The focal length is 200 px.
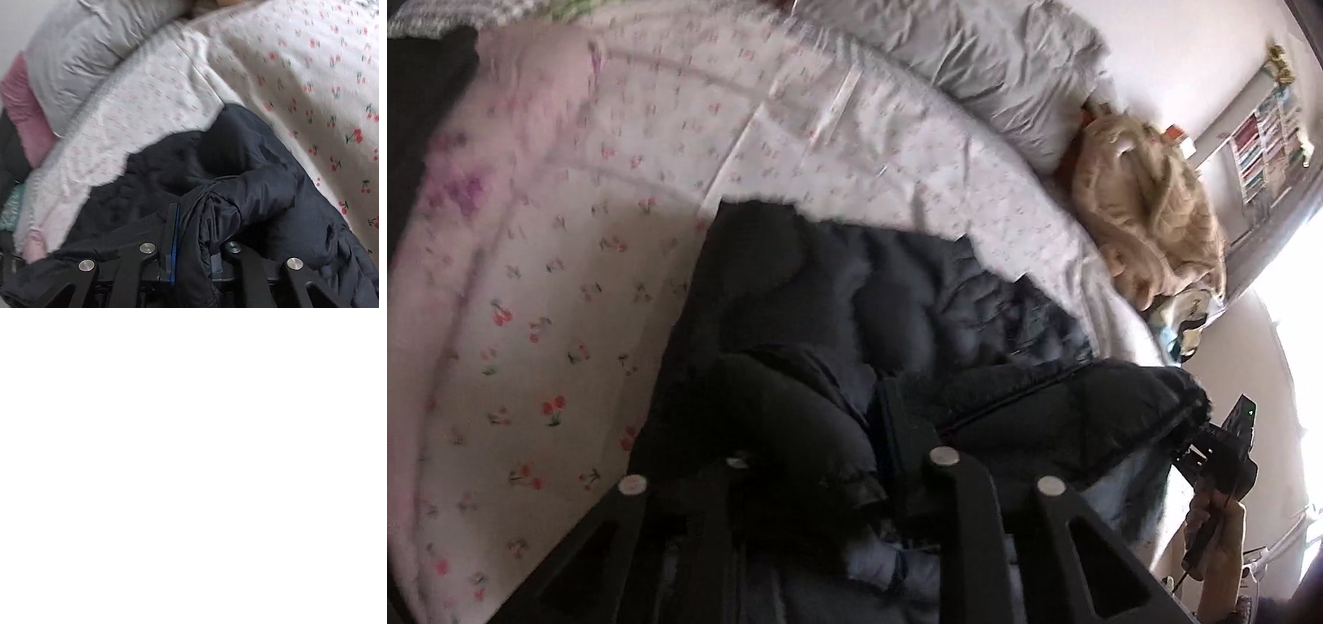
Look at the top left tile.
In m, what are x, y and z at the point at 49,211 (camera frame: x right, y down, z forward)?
(-0.498, 0.206, 0.560)

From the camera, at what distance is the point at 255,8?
30.3 cm

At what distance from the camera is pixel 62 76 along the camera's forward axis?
1.996ft

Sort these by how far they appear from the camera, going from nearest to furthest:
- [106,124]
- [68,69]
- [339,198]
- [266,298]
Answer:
[266,298] < [339,198] < [106,124] < [68,69]

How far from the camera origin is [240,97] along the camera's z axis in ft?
0.939

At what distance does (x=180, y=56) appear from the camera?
0.404m

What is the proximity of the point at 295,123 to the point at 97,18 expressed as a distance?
0.731 meters

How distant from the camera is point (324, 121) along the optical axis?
0.534ft

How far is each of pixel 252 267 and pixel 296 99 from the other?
19.4 cm

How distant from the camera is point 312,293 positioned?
0.050 metres

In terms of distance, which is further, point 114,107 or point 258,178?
point 114,107

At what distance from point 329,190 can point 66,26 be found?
0.925 metres

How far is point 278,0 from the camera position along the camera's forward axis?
0.866 feet

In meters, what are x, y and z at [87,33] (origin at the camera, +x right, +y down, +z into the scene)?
(-0.369, -0.436, 0.556)

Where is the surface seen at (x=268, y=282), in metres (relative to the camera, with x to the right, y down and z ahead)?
(0.032, 0.051, 0.063)

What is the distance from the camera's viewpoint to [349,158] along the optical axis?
13.7 cm

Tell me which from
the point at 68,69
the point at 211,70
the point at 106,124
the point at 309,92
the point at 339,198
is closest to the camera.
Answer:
the point at 339,198

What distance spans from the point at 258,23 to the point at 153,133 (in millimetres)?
287

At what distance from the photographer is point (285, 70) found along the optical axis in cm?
21.0

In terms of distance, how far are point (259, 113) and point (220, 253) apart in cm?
21.3

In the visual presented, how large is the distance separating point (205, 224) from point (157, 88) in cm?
37.6

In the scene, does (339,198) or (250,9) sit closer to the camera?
(339,198)
